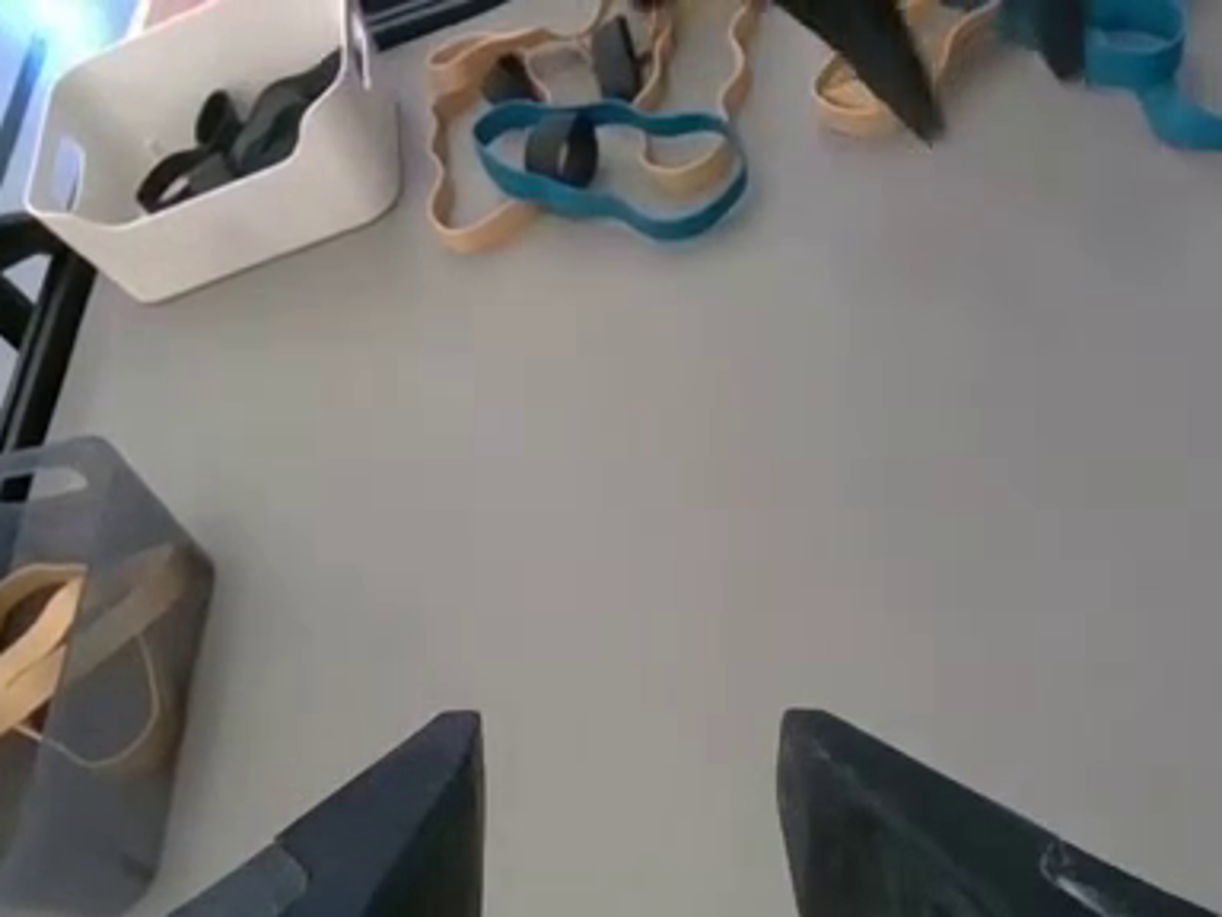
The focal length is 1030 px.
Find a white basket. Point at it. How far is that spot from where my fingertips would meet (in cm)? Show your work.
Where the fingertips would meet: at (630, 763), depth ~ 11.0 cm
White basket: at (147, 74), depth ~ 61.4 cm
Forward = object depth - fingertip depth = 61.4 - 11.0 = 50.4 cm
Right of the fingertips ~ -24.2 cm
Down from the fingertips ~ -32.4 cm
Total distance = sqrt(forward**2 + right**2 + down**2) = sqrt(50.4**2 + (-24.2)**2 + (-32.4)**2) = 64.6 cm
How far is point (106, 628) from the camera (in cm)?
41.8
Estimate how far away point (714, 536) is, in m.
0.41
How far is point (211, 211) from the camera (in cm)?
54.7
